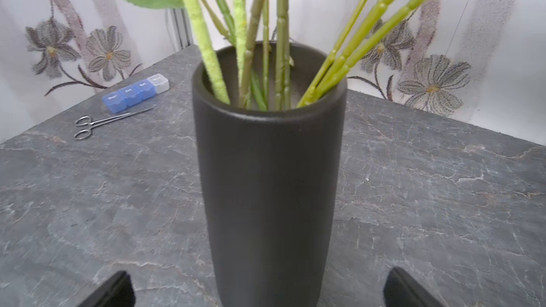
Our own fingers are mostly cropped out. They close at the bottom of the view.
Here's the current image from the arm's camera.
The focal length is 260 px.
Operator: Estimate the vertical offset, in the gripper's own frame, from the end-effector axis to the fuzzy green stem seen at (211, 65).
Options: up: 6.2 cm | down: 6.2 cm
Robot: up: 6.2 cm
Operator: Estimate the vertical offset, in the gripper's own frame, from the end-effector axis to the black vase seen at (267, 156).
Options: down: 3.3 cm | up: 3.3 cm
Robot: up: 3.3 cm
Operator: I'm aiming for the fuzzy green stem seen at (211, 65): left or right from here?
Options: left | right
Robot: left
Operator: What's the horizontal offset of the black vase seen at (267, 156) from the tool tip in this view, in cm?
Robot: Right: 0.5 cm
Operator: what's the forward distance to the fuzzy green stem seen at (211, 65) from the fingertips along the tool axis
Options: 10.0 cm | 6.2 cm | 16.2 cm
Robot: 6.2 cm
